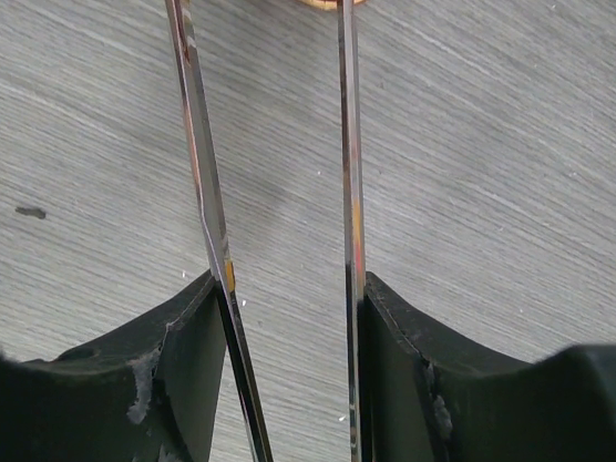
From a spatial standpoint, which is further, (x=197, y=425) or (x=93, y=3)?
(x=93, y=3)

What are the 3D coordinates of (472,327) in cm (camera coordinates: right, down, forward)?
(9.5, 5.6, 25.2)

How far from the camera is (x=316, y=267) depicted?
8.99 inches

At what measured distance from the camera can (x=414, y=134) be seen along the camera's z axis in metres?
0.22

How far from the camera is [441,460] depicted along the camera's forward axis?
65mm

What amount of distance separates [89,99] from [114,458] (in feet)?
0.57

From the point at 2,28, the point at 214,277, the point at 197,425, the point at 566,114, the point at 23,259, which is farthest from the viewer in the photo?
the point at 566,114

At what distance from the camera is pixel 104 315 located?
8.62 inches

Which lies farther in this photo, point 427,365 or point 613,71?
point 613,71

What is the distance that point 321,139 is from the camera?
0.693 feet

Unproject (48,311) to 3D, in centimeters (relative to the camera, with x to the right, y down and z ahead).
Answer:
(-13.1, 4.1, 21.4)

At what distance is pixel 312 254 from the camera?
226mm

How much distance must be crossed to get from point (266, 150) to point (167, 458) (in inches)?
6.01

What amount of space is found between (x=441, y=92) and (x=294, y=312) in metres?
0.14

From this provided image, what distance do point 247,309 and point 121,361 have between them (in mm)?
162

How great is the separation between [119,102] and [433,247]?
17.3 cm

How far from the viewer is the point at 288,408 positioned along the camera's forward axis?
0.819ft

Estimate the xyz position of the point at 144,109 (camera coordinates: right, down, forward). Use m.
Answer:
(-0.075, -0.056, 0.196)

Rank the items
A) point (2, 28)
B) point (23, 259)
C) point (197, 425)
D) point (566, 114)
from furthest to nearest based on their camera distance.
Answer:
1. point (566, 114)
2. point (23, 259)
3. point (2, 28)
4. point (197, 425)

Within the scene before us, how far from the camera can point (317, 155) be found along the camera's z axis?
0.21m

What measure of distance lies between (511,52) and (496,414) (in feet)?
0.70

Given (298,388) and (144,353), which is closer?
(144,353)

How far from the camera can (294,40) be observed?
0.20m
